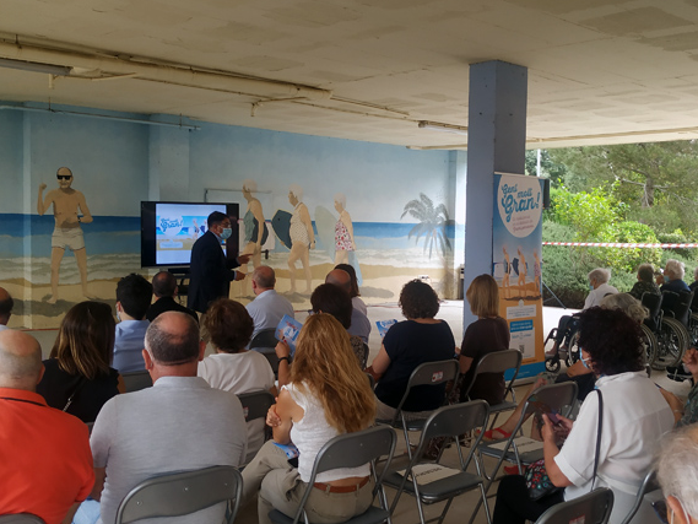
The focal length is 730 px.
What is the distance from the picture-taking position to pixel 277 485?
2.90 meters

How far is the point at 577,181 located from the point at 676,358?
1884 cm

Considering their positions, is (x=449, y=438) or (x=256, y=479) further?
(x=449, y=438)

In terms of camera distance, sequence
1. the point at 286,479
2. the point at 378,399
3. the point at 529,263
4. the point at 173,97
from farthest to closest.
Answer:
the point at 173,97
the point at 529,263
the point at 378,399
the point at 286,479

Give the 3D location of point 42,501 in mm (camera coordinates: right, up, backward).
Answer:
(-871, -682, -2132)

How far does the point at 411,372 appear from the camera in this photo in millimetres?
4246

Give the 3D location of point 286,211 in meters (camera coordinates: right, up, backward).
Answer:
(-1.11, 0.90, -13.23)

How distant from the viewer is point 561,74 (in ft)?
24.6

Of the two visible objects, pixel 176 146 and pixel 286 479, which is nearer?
pixel 286 479

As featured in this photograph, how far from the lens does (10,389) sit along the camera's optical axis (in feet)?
7.14

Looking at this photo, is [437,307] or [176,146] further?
[176,146]

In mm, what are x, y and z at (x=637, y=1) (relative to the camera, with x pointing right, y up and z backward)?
(2014, 1818, -4991)

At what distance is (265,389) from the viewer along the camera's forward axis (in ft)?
12.4

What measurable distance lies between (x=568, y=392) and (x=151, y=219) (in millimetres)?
8403

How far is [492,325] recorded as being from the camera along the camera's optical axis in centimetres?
474

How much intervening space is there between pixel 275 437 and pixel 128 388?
1.29 m

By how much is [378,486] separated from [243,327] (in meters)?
1.17

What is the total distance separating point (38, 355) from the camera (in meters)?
2.26

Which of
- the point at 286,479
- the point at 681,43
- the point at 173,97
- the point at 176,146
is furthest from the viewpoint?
the point at 176,146

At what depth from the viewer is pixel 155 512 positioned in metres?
2.24

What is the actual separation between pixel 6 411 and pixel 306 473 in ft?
3.76

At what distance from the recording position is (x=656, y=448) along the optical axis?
2.59 meters

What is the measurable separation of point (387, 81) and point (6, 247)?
234 inches
